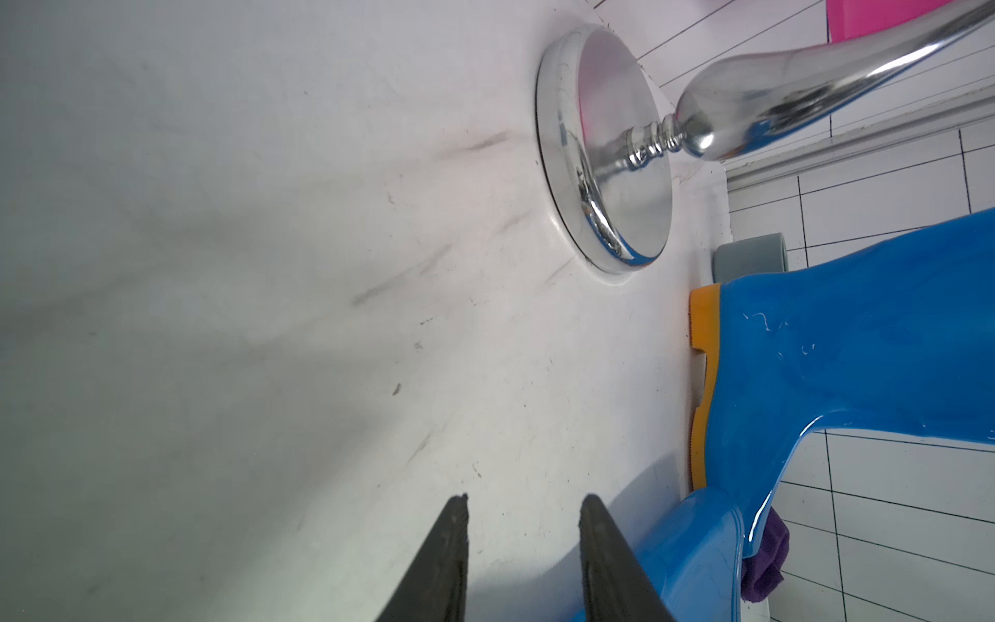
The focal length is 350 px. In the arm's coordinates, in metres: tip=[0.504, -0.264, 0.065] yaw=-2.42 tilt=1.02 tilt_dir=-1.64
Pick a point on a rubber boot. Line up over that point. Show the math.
Rubber boot: at (855, 342)
Spot straight below the gripper: (422, 480)
Error right in the picture ≈ 0.308 m
Error up in the picture ≈ 0.057 m
Picture right, in the arm's axes = (cos(yaw), sin(yaw)) = (cos(-2.42), sin(-2.42)) = (-0.751, -0.661)
Picture up, in the arm's axes = (-sin(yaw), cos(yaw)) = (0.661, -0.751)
Move = error right * picture right + error up * picture up = 0.308 * (-0.751, -0.661) + 0.057 * (0.661, -0.751) = (-0.194, -0.246) m
New position = tip + move = (0.504, -0.264) + (-0.194, -0.246) = (0.310, -0.510) m
Distance to move = sqrt((-0.194)^2 + (-0.246)^2) = 0.313 m
Lined up before the move (within 0.02 m)? 0.313 >= 0.02, so no
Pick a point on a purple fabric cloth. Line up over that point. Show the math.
Purple fabric cloth: at (762, 566)
Spot straight below the gripper: (422, 480)
Error right in the picture ≈ 0.386 m
Error up in the picture ≈ -0.148 m
Picture right, in the arm's axes = (cos(yaw), sin(yaw)) = (cos(-2.42), sin(-2.42)) = (-0.751, -0.661)
Picture up, in the arm's axes = (-sin(yaw), cos(yaw)) = (0.661, -0.751)
Move = error right * picture right + error up * picture up = 0.386 * (-0.751, -0.661) + (-0.148) * (0.661, -0.751) = (-0.388, -0.144) m
New position = tip + move = (0.504, -0.264) + (-0.388, -0.144) = (0.116, -0.408) m
Distance to move = sqrt((-0.388)^2 + (-0.144)^2) = 0.414 m
Lined up before the move (within 0.02 m)? 0.414 >= 0.02, so no
